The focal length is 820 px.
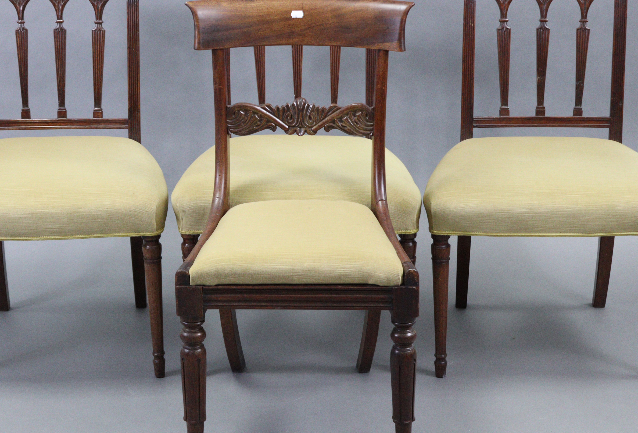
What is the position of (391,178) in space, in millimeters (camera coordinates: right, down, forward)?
(183, -95, 2088)

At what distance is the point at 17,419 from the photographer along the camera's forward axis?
76.0 inches

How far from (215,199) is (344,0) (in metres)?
0.55

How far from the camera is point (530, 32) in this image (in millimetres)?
3289

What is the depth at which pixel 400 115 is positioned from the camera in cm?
332

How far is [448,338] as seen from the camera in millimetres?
2395

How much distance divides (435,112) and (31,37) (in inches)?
64.9

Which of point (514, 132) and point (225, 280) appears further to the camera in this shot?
point (514, 132)

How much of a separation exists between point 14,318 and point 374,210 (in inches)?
49.5

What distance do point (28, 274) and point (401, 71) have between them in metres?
1.61

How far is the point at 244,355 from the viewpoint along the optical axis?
2279 mm

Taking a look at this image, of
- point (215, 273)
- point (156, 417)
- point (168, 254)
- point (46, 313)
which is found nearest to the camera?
point (215, 273)

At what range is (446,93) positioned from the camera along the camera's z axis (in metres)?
3.29

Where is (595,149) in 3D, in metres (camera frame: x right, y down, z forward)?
(0.77, -0.18, 2.30)

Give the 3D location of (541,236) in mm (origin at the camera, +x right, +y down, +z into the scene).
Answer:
(537, 48, 1995)

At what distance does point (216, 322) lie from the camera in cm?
251

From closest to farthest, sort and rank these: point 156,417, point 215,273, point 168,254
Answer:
1. point 215,273
2. point 156,417
3. point 168,254

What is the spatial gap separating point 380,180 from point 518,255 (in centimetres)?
126

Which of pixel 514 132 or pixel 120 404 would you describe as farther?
pixel 514 132

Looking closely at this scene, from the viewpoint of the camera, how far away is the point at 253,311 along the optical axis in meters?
2.59

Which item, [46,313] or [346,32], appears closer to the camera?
[346,32]

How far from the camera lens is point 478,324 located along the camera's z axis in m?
2.49

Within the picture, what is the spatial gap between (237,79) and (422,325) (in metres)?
1.33
